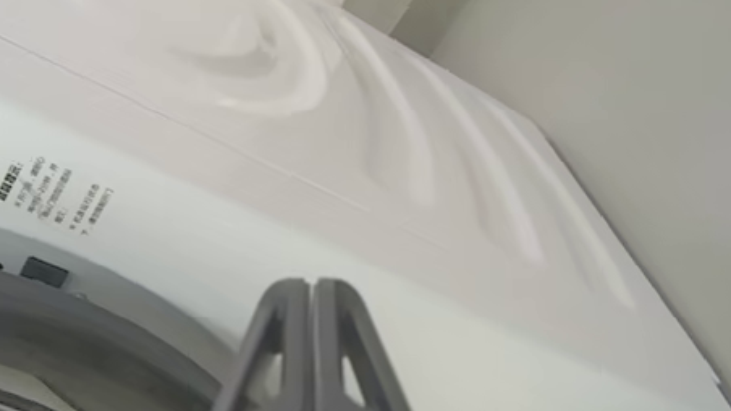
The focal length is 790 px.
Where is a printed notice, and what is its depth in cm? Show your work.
Location: (42, 188)
Edges: (5, 172), (103, 213)
Apparent span = √((103 − 5)² + (213 − 172)²) = 106 px
Actual span ≈ 4.5 cm
Distance from the camera = focal length × actual span / apparent span = 790 × 4.5 / 106 = 33.5 cm
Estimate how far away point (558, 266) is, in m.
0.512
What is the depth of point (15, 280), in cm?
33.8
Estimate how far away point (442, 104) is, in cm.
64.7
